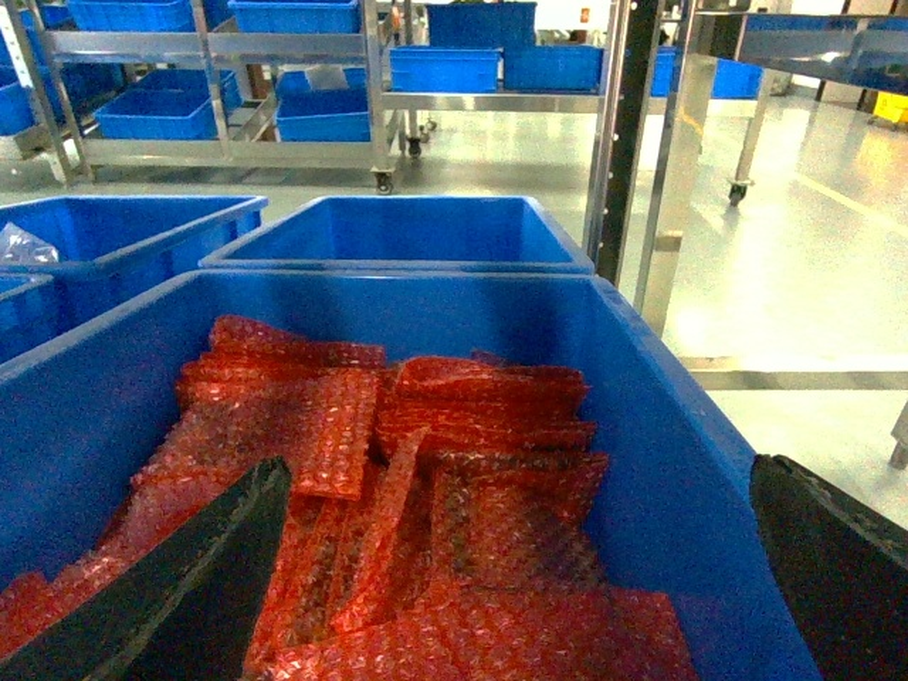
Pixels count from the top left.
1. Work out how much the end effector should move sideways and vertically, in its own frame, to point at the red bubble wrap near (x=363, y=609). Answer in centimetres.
Move 5.2 cm left and 14.2 cm down.
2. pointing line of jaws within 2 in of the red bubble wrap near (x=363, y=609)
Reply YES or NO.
NO
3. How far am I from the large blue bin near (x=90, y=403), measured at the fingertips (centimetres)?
I'd put it at 31.6 cm.
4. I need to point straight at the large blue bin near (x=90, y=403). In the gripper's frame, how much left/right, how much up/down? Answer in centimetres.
Shift 22.6 cm left and 11.8 cm down.
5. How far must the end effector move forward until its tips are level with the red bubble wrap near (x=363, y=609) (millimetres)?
Something like 75 mm.
